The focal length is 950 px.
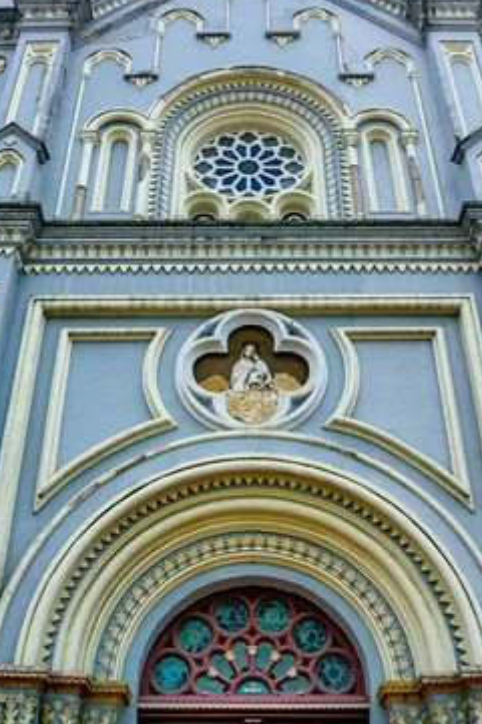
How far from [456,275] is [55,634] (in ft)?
20.0

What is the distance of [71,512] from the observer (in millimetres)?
9819

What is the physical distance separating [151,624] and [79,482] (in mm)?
1604

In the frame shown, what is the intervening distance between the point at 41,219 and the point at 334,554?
543cm

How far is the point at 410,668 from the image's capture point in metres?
9.27

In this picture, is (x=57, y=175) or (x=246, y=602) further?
(x=57, y=175)

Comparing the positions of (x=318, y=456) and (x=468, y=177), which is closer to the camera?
(x=318, y=456)

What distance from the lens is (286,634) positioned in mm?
9926

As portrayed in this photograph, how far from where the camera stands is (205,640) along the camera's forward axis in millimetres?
9942

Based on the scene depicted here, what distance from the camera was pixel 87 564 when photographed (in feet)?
31.6

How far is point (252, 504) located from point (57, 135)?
6.45m

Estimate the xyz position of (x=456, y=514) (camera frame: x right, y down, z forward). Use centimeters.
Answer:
(217, 152, 976)

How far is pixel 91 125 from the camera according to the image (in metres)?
13.6

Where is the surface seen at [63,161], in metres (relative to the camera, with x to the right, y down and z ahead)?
(-2.49, -2.81, 13.13)

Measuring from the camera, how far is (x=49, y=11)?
14.7 metres

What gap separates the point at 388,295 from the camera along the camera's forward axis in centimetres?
1127

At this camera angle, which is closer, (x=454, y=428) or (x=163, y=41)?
(x=454, y=428)

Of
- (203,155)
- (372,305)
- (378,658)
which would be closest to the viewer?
(378,658)

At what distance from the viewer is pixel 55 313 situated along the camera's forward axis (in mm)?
11286

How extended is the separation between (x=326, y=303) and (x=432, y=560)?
3264 mm

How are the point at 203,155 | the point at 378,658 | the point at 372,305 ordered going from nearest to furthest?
the point at 378,658, the point at 372,305, the point at 203,155

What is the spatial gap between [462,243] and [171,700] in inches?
245

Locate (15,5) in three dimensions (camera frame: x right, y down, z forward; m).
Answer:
(-3.66, -5.78, 14.92)
